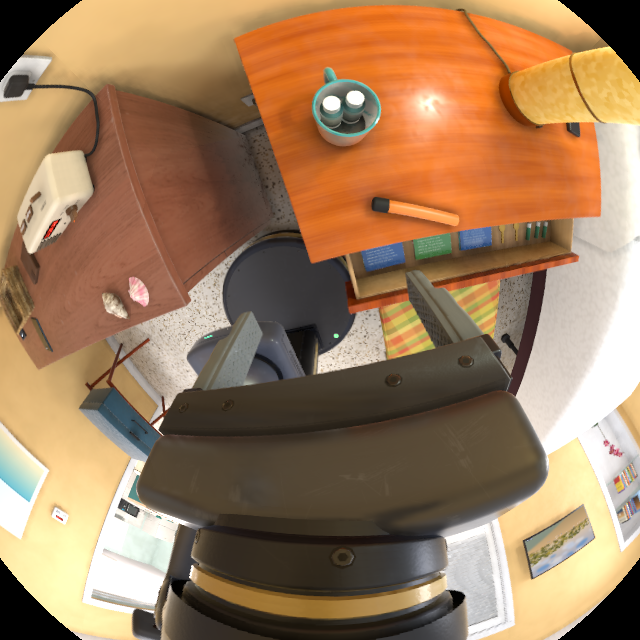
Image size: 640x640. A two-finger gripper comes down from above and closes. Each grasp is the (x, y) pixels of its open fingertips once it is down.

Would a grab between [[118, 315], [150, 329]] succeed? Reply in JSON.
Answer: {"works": false, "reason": "slips"}

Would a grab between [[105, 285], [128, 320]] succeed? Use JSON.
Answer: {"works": true}

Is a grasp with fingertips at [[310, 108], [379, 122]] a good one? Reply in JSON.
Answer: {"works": true}

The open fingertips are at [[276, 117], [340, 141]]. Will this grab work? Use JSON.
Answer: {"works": false, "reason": "finger_hits_object"}

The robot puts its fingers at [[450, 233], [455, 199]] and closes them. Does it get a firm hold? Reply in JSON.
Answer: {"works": false, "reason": "off_balance"}

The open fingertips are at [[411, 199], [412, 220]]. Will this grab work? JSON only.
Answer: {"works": true}

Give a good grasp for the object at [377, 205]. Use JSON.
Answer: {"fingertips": [[413, 222], [417, 198]]}

